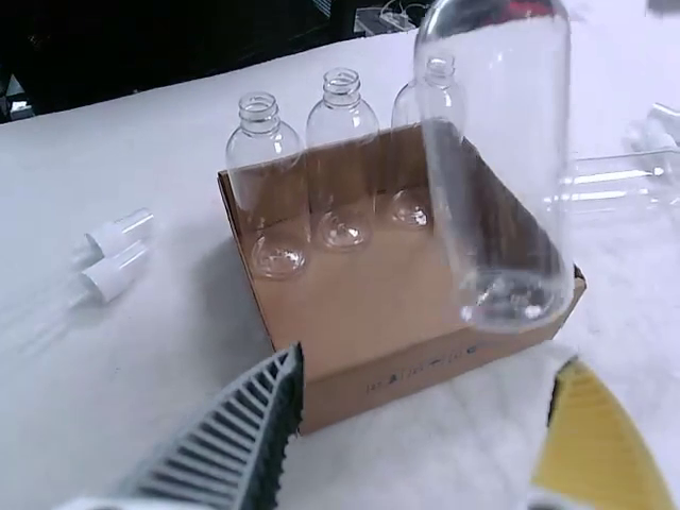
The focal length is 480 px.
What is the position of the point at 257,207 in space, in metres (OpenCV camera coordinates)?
(-0.053, -0.032, 0.306)

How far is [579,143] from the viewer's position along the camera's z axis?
0.413m

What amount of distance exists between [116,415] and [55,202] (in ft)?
0.631

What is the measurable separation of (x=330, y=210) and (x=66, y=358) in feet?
0.604

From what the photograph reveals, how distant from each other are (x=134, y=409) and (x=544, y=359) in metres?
0.232

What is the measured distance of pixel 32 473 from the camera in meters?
0.240

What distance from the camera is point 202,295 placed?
29.6cm

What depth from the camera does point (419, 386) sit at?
273 millimetres

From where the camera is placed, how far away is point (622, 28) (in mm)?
514

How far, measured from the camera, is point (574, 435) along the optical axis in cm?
9.7

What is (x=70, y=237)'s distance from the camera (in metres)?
0.338

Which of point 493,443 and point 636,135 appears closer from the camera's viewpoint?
point 493,443

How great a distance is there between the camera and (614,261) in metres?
0.335

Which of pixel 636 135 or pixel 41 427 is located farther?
pixel 636 135

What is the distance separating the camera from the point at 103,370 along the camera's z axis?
272 mm

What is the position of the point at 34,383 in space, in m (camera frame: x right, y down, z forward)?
(-0.172, 0.070, 0.270)

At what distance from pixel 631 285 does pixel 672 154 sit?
15.2 cm

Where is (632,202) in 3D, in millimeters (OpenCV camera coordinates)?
(224, -42, 370)

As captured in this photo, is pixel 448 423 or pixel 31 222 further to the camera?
pixel 31 222

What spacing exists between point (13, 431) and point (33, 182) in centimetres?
21.4

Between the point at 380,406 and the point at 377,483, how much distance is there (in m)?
0.045
